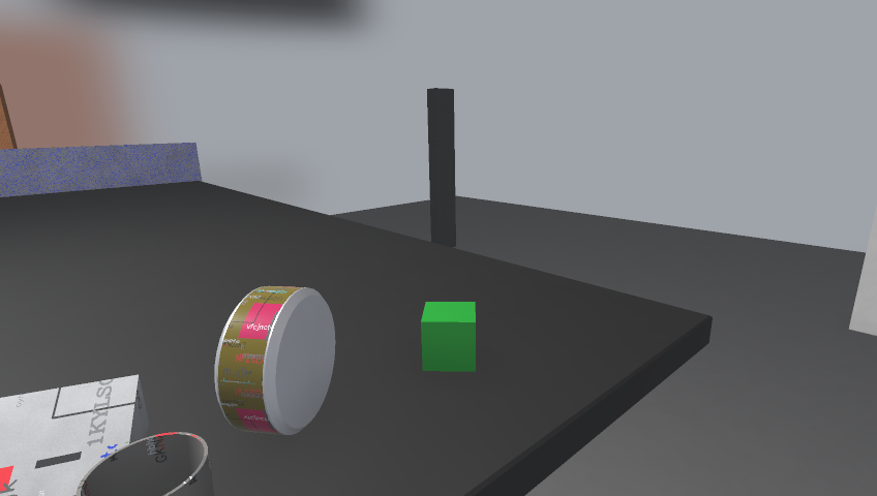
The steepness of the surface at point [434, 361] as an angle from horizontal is 90°.
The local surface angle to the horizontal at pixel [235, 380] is 77°.
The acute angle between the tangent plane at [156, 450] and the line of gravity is 2°.
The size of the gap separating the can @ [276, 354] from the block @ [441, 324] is 6 centimetres.
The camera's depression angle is 15°.
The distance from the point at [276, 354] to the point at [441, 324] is 13 centimetres.
